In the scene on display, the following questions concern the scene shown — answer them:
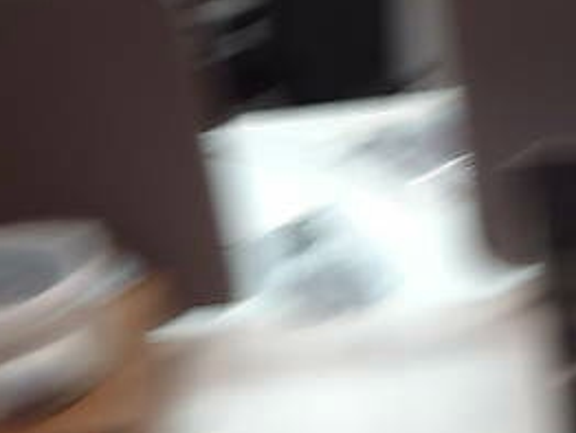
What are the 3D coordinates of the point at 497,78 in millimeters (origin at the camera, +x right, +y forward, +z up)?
(174, 809, 115)

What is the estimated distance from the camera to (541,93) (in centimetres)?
81.6

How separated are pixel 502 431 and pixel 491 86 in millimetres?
282

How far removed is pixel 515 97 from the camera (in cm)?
81.7

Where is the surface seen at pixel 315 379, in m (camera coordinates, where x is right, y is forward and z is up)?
(0.023, 0.824, -0.135)

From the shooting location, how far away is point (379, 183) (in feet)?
3.916

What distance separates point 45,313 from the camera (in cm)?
64.1

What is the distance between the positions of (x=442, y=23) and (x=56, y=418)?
41.4cm

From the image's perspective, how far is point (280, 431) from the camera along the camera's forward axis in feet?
2.502

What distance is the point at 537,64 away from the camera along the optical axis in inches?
31.67

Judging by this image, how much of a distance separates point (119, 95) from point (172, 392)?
0.248m

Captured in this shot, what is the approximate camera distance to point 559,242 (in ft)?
2.243

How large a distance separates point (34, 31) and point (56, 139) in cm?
8.7

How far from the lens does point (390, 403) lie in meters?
0.775

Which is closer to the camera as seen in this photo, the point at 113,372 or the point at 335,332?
the point at 113,372

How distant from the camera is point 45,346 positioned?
0.651 metres

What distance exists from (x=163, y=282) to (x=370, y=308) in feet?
0.632

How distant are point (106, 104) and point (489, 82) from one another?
1.009ft

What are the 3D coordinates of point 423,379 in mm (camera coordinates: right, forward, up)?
(110, 800, -132)
